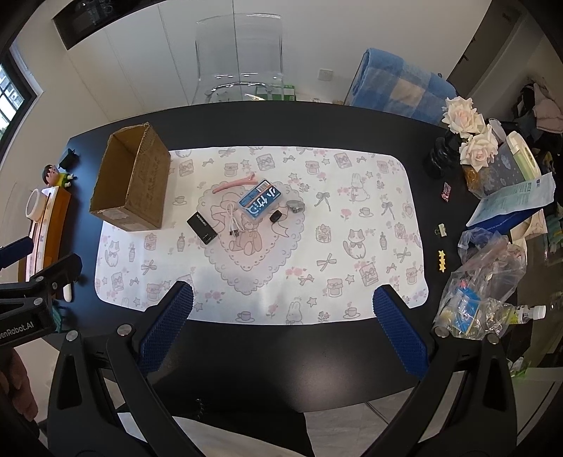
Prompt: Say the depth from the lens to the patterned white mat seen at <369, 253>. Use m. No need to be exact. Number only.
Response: 0.42

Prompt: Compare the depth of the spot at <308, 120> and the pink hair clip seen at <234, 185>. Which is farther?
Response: spot at <308, 120>

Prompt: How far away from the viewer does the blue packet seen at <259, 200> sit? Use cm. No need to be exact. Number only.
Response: 42

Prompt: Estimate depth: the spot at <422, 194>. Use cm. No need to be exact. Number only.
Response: 48

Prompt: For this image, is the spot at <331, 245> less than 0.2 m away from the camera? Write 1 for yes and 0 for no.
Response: 0

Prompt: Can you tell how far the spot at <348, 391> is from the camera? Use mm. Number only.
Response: 331

